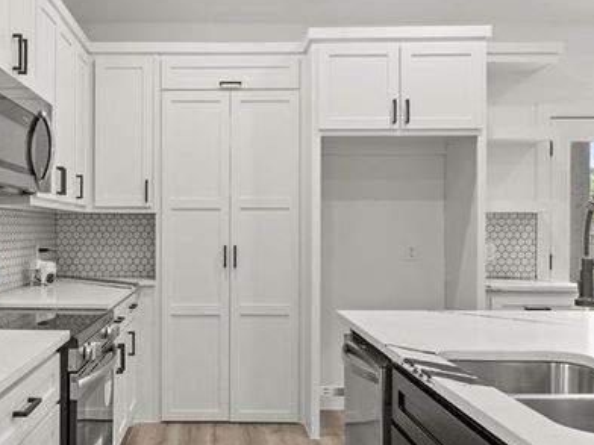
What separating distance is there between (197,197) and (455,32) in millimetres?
1876

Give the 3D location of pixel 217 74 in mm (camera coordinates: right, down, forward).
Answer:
(-535, -959, 4035)

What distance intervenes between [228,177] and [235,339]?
1.06 metres

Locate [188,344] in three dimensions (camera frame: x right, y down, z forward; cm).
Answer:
(-72, 80, 401)

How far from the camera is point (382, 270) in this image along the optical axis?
4.62m

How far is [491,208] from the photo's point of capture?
4.39 m

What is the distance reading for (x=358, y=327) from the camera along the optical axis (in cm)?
231

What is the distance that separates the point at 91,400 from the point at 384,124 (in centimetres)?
250

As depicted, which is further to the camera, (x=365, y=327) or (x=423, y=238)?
(x=423, y=238)

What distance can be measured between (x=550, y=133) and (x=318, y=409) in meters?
2.41

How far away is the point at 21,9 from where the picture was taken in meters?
2.37

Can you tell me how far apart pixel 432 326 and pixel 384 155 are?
2432mm

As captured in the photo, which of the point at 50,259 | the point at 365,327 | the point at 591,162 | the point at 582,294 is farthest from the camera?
the point at 591,162

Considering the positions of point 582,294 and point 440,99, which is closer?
point 582,294

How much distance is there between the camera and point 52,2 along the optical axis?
2.95 m

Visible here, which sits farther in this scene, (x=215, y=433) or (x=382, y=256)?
(x=382, y=256)

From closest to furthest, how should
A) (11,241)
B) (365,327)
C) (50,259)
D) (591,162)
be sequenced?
(365,327), (11,241), (50,259), (591,162)

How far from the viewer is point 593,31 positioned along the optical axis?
4829 millimetres

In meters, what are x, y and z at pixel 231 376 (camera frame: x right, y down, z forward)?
(-0.45, 1.00, 4.04)

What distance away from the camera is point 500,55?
423 cm

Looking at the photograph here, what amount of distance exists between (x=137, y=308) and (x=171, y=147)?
107cm

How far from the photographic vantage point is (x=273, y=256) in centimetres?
408

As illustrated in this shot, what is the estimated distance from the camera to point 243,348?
13.3 feet
